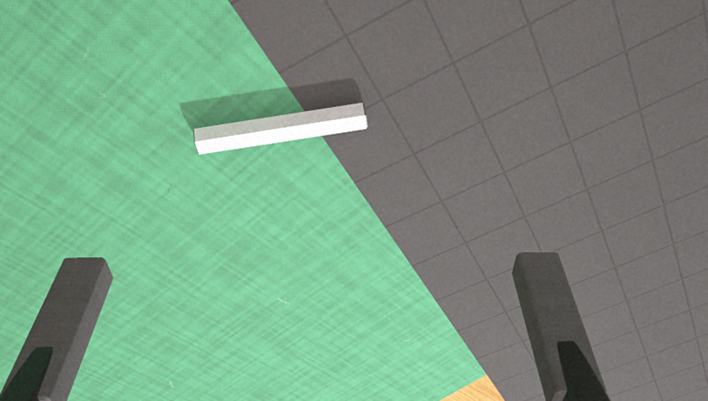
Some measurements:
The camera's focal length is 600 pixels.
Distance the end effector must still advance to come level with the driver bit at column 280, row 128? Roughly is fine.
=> 6cm
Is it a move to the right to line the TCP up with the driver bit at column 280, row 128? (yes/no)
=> No
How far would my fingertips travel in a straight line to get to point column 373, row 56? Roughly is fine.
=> 7cm
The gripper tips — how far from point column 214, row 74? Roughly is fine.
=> 7cm
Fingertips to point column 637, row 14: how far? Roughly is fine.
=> 12cm
